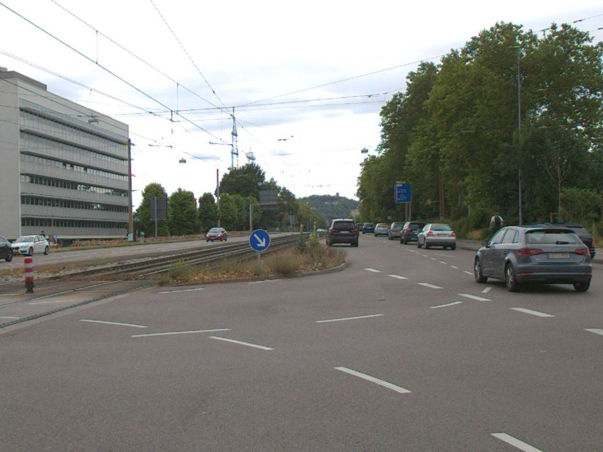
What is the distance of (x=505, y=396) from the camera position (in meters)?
7.56

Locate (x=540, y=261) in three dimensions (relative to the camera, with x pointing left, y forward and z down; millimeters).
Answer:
(-4978, 17809, 701)

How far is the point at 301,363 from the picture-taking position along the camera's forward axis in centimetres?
914

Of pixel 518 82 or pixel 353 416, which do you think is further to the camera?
pixel 518 82

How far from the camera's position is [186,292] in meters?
18.7

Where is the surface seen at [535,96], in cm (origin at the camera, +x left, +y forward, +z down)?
(-1525, 5569, -804)

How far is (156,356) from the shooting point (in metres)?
9.60

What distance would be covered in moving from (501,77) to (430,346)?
46990mm

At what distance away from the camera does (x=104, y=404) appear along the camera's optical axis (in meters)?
7.19

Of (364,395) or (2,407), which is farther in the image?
(364,395)

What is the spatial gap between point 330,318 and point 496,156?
47.4 m

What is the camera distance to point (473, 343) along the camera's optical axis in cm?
1067

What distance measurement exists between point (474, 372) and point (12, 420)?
14.9ft

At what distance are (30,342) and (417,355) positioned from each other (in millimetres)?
4995

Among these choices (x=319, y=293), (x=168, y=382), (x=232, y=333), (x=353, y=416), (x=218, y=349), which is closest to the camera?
(x=353, y=416)

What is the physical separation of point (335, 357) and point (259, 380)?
1.55 meters

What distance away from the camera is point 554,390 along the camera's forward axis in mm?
7726

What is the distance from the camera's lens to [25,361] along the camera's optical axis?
30.3ft

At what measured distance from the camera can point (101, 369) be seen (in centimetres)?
898

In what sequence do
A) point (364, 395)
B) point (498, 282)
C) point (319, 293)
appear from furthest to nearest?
point (498, 282) > point (319, 293) > point (364, 395)

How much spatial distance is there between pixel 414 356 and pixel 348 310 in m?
5.00

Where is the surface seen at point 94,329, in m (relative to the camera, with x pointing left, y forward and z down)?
(3.02, 12.11, 1.44)

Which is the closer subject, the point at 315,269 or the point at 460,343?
the point at 460,343
